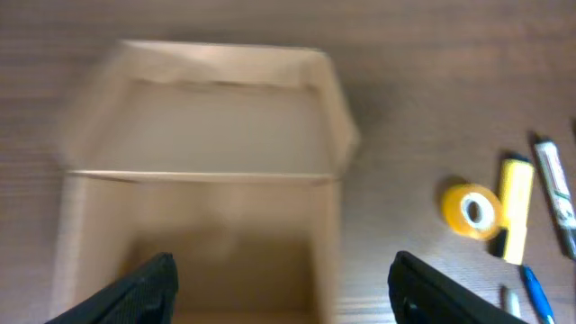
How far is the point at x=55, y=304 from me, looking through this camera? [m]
~0.286 m
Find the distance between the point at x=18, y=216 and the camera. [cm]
~29.3 cm
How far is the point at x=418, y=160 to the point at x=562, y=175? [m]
~0.159 m
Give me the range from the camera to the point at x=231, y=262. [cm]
~30.2 cm
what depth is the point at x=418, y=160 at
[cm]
~32.8 cm
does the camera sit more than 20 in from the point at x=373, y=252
No
